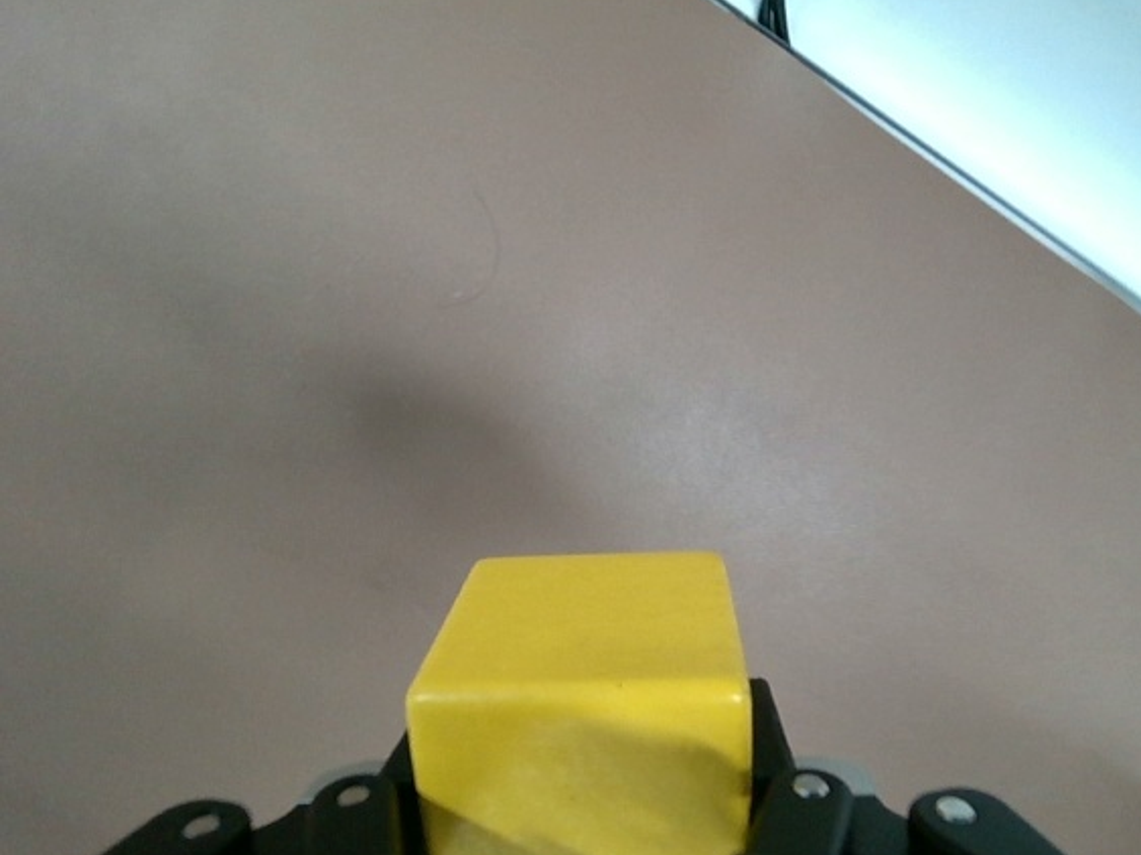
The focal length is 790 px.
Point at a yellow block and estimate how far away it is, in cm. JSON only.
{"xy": [578, 706], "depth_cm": 11.4}
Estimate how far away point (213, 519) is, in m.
0.355
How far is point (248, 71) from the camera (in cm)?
35.0
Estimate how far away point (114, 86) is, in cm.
34.5
